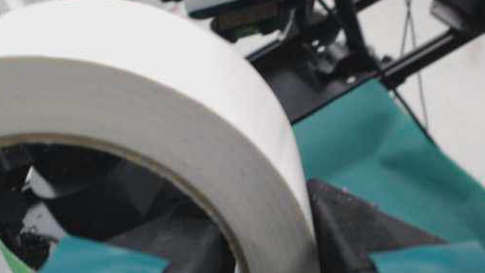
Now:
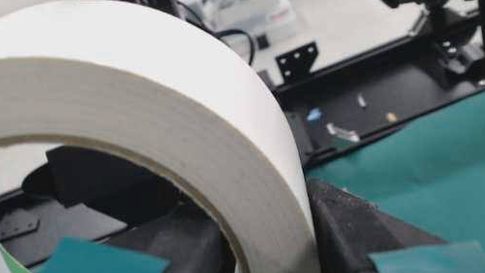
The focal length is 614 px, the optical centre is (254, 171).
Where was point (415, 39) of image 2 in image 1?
[284, 42]
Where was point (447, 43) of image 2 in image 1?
[316, 42]
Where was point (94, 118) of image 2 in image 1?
moved
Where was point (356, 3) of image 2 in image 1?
out of view
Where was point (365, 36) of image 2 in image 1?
hidden
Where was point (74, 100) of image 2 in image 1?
moved
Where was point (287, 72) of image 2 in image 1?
hidden
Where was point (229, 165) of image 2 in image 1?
moved
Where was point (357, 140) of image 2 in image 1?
hidden
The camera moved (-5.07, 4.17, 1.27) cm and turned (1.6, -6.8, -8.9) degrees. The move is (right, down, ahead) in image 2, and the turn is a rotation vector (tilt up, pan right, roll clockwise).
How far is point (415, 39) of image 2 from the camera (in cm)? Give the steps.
In image 1: (284, 42)
Lens distortion: small
Corrected for the turn = (284, 42) rotated by (-1.6, 6.8, 8.9) degrees = (376, 70)
Shift in x = 376 - 415 = -39 px
Pixels from centre = 376 - 254 = 122 px
Depth = (focal length * move right - pixels from centre * move ahead) / shift = (614 * (-5.07) - 122 * 1.27) / (-39) = (-3112.98 - 154.94) / (-39) = -3267.92 / (-39) = 83.8 cm
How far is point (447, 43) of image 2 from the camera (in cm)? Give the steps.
In image 1: (316, 42)
Lens distortion: small
Corrected for the turn = (316, 42) rotated by (-1.6, 6.8, 8.9) degrees = (408, 74)
Shift in x = 408 - 447 = -39 px
Pixels from centre = 408 - 254 = 154 px
Depth = (focal length * move right - pixels from centre * move ahead) / shift = (614 * (-5.07) - 154 * 1.27) / (-39) = (-3112.98 - 195.58) / (-39) = -3308.56 / (-39) = 84.8 cm
